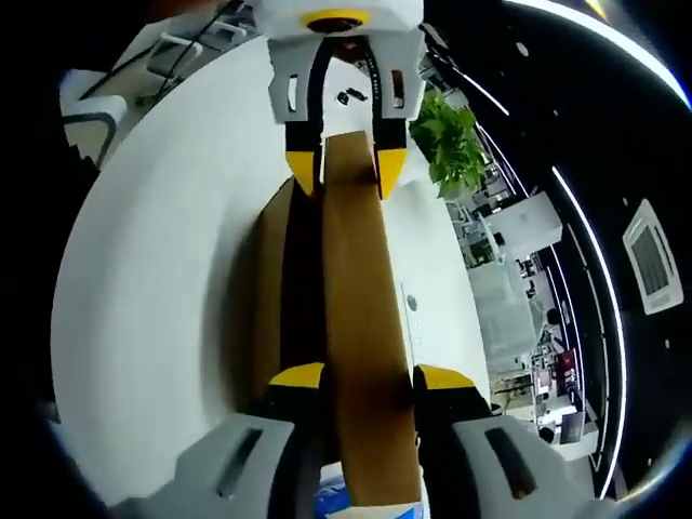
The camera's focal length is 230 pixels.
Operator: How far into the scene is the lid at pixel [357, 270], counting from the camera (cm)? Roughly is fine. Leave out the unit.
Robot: 12
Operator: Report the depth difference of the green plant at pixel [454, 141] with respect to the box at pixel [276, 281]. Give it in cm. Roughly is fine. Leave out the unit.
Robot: 38
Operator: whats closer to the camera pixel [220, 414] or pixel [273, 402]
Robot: pixel [273, 402]
